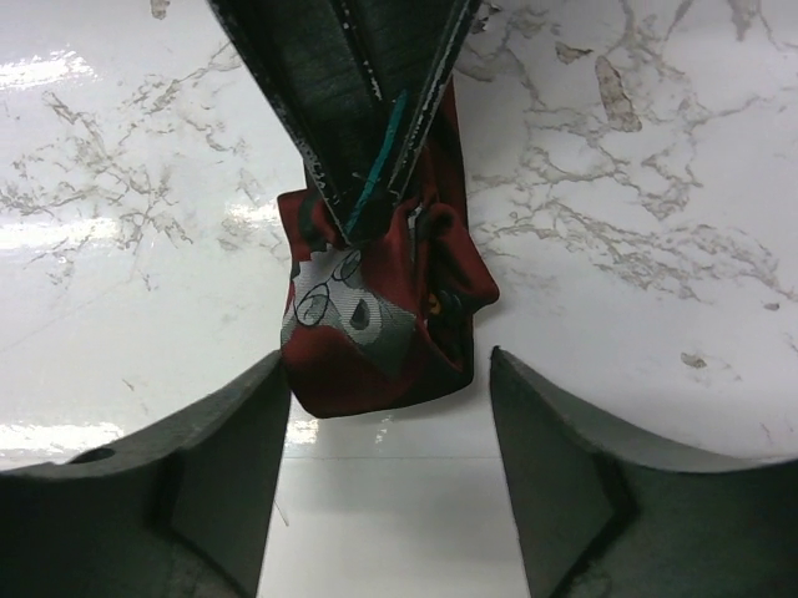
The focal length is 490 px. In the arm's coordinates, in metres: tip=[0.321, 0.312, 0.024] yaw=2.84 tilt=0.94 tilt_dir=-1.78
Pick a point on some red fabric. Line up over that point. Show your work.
Red fabric: pixel (419, 283)
Spot straight below the gripper: (390, 368)
Offset right in the image ≈ 0.010 m
Offset up in the image ≈ 0.024 m
Image right, in the arm's axes = (cos(yaw), sin(yaw)) = (cos(2.84), sin(2.84)) = (-0.955, 0.297)
Image up, in the arm's axes = (-sin(yaw), cos(yaw)) = (-0.297, -0.955)
Move = offset right * image right + offset up * image up = 0.010 * (-0.955, 0.297) + 0.024 * (-0.297, -0.955) = (-0.017, -0.020) m
Target = tip + move = (0.321, 0.312) + (-0.017, -0.020) = (0.304, 0.292) m
Distance to move = sqrt((-0.017)^2 + (-0.020)^2) = 0.026 m
Lined up before moving (within 0.02 m)? 0.026 >= 0.02, so no
